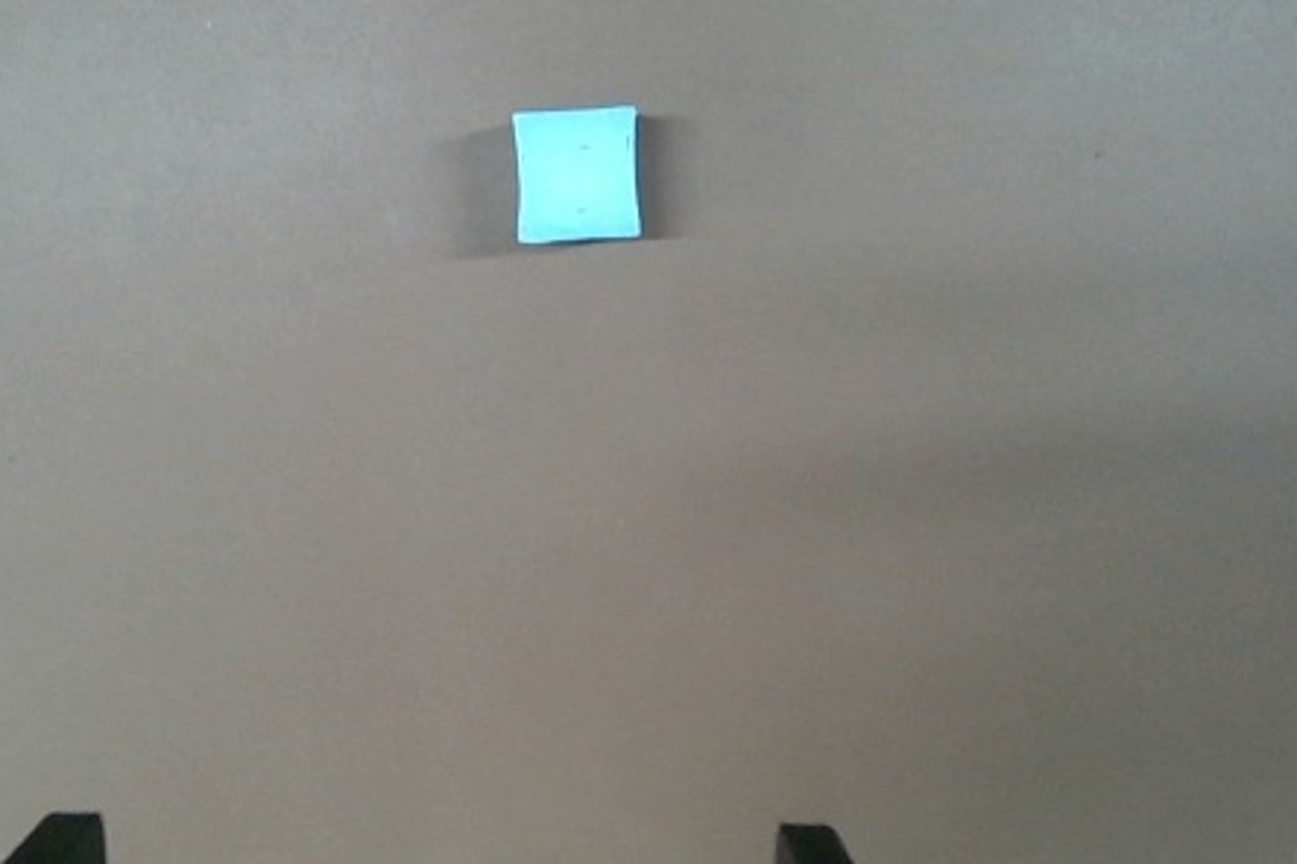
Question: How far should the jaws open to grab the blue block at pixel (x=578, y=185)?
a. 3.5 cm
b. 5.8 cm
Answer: b

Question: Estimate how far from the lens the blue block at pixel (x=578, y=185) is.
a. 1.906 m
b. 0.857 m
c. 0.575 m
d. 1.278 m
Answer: c

